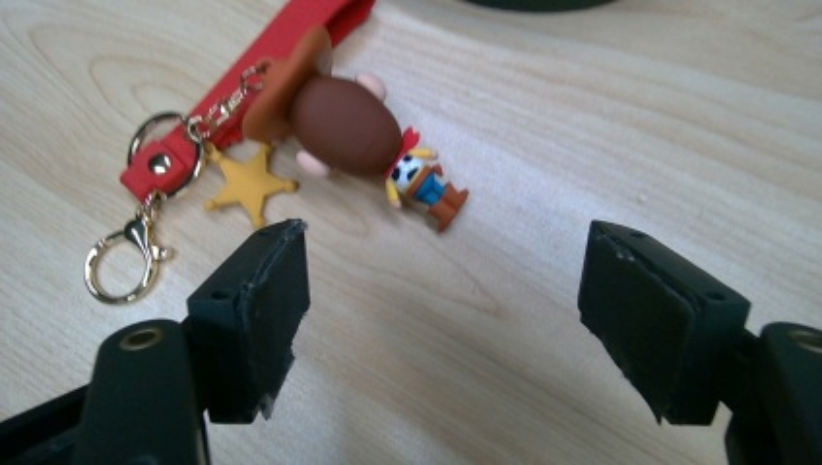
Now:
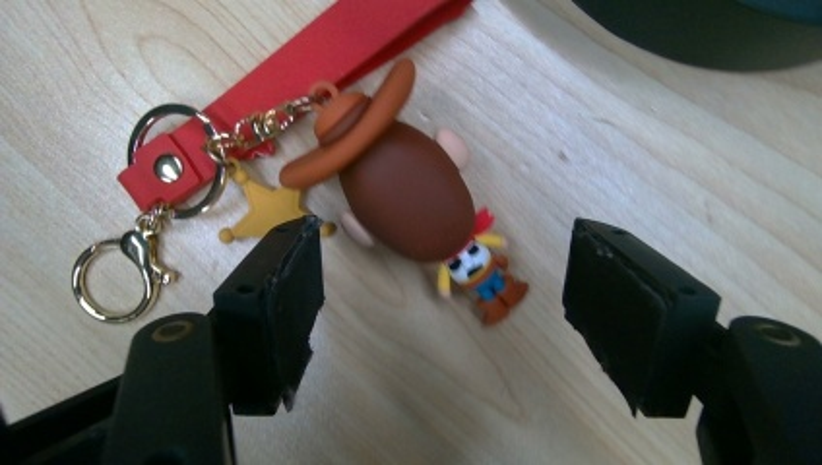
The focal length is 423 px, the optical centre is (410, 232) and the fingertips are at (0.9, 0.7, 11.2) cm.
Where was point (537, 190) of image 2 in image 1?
[456, 121]
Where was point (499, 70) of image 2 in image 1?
[406, 49]
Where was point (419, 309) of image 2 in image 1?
[381, 233]
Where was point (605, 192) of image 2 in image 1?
[511, 111]
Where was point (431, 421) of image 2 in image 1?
[416, 332]
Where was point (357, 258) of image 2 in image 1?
[321, 204]
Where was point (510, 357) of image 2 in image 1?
[472, 257]
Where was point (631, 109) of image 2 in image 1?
[511, 51]
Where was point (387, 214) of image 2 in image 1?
[327, 131]
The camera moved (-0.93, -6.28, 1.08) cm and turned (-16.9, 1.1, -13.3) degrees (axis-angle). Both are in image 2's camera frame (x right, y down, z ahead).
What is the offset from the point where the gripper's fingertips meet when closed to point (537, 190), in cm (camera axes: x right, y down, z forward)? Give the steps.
Match in image 1: (456, 121)
Lens distortion: small
Corrected for the turn = (456, 121) rotated by (16.9, -1.1, 13.3) degrees = (496, -11)
Parallax in y = -11 - 190 = -201 px
Pixels from centre = -11 - 232 = -243 px
Depth = (focal length * move down - pixels from centre * move ahead) / parallax = (423 * (-6.28) - (-243) * 1.08) / (-201) = (-2656.44 - (-262.44)) / (-201) = -2394 / (-201) = 11.9 cm
Right of the camera = (x - centre x) * depth / focal length = (537 - 410) * 11.9 / 423 = 3.6 cm
Down from the camera = (y - centre y) * depth / focal length = (190 - 232) * 11.9 / 423 = -1.2 cm
From the fingertips = (right, down, depth) - fingertips = (3.6, -1.2, 11.9) - (0.9, 0.7, 11.2) = (2.7, -1.9, 0.7) cm
Is that point where the fingertips would close? maybe
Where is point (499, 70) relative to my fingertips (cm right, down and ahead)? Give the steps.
Match in image 1: (406, 49)
Lens distortion: small
Corrected for the turn = (406, 49) rotated by (16.9, -1.1, 13.3) degrees = (463, -121)
Parallax in y = -121 - 70 = -191 px
Pixels from centre = -121 - 232 = -353 px
Depth = (focal length * move down - pixels from centre * move ahead) / parallax = (423 * (-6.28) - (-353) * 1.08) / (-191) = (-2656.44 - (-381.24)) / (-191) = -2275.2 / (-191) = 11.9 cm
Right of the camera = (x - centre x) * depth / focal length = (499 - 410) * 11.9 / 423 = 2.5 cm
Down from the camera = (y - centre y) * depth / focal length = (70 - 232) * 11.9 / 423 = -4.6 cm
From the fingertips = (right, down, depth) - fingertips = (2.5, -4.6, 11.9) - (0.9, 0.7, 11.2) = (1.6, -5.3, 0.7) cm
Is that point where the fingertips would close? no
